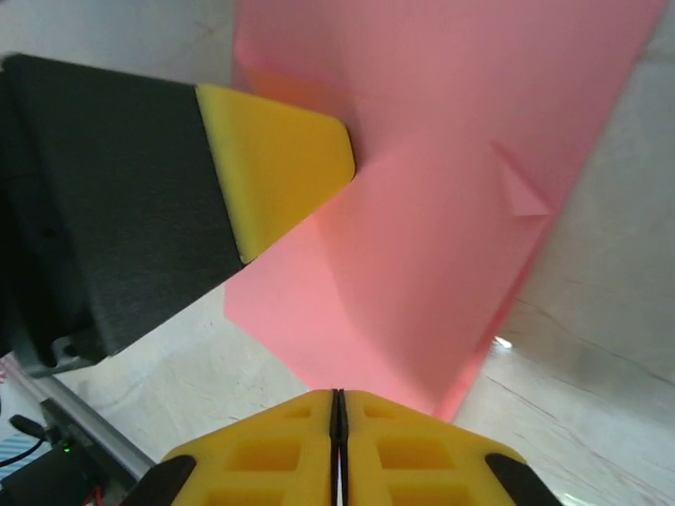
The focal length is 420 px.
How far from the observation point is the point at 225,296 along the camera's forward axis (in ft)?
0.551

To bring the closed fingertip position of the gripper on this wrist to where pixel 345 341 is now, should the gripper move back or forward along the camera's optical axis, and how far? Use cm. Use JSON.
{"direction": "forward", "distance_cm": 4.0}

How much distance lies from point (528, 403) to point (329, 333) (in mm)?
62

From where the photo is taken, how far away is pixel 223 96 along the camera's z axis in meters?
0.077

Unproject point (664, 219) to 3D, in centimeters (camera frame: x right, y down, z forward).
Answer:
(5.9, -0.6, 7.2)

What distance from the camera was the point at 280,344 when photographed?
15.5 cm

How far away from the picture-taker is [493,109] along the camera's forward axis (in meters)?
0.084

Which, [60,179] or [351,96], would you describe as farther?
[351,96]

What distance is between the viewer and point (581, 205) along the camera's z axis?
3.14 inches

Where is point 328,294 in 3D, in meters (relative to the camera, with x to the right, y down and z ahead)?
(-0.001, 0.013, 0.131)

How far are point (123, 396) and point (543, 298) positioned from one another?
29.5cm

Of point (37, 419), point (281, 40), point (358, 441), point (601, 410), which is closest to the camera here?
point (358, 441)

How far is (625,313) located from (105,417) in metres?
0.376

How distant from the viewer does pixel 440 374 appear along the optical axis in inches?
4.48

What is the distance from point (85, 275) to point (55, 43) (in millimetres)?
170

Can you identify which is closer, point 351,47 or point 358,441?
point 358,441

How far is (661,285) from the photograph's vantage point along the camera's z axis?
7.6cm

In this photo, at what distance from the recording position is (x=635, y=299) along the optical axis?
7.9 centimetres

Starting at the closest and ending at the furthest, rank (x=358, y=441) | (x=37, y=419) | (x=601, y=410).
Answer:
(x=358, y=441)
(x=601, y=410)
(x=37, y=419)

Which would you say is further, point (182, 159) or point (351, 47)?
point (351, 47)

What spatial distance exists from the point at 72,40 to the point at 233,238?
0.533ft

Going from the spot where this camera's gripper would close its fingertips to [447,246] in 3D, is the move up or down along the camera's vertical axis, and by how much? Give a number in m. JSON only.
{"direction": "up", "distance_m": 0.037}

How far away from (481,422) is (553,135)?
0.075 meters

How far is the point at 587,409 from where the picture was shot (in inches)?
3.61

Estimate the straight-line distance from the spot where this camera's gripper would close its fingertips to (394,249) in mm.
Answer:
43

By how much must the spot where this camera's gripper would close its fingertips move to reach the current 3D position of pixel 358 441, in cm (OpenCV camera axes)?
(0.3, -0.5, -2.7)

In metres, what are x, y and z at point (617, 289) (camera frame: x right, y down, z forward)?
(0.056, 0.007, 0.080)
